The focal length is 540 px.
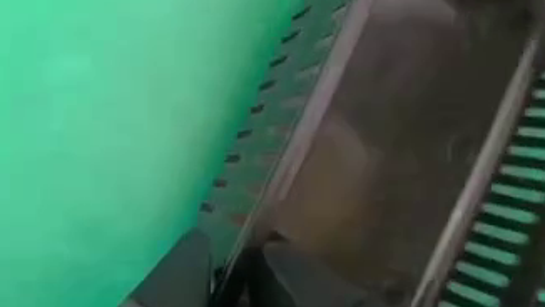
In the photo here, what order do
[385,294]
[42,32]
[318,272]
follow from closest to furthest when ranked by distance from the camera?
1. [318,272]
2. [42,32]
3. [385,294]

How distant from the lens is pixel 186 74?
166mm

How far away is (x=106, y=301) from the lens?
14.9 centimetres

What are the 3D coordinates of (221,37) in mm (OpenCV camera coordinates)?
(-16, -36, 171)

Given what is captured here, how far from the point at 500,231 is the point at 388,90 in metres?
0.06

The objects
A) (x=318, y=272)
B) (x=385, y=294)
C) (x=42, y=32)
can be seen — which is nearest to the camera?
(x=318, y=272)

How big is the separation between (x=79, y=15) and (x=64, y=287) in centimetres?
8.1

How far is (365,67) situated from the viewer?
0.18 metres

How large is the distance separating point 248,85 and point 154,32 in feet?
0.11

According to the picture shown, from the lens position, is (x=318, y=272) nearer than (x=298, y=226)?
Yes

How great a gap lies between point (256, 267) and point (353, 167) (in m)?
0.09

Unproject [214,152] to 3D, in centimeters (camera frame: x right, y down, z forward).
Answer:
(-1.8, 0.0, 16.5)

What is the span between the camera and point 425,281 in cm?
18.2

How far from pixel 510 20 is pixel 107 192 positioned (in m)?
0.14

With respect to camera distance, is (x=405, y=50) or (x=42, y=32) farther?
(x=405, y=50)

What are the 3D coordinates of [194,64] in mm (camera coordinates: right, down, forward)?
(-24, -28, 167)

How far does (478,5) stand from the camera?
0.19m

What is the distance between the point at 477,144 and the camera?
191 mm

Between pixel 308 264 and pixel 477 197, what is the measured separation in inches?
4.57

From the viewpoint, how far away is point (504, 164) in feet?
0.63

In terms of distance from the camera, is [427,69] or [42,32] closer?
[42,32]

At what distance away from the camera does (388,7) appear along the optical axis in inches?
7.12

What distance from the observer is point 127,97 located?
159 millimetres
